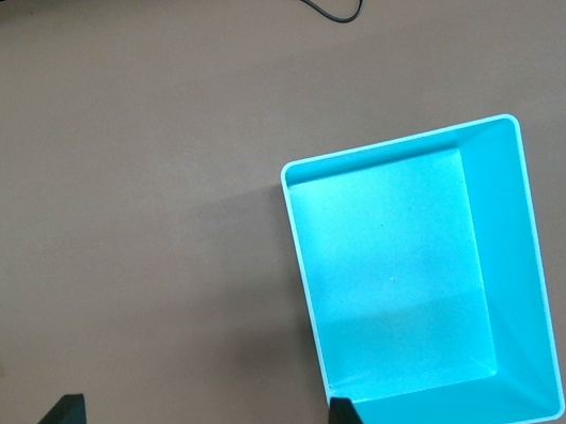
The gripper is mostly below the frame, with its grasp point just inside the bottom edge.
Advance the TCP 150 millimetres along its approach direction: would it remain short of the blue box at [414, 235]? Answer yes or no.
yes
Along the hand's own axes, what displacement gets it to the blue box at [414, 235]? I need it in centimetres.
right by 23.5; up by 4.7; forward by 35.9
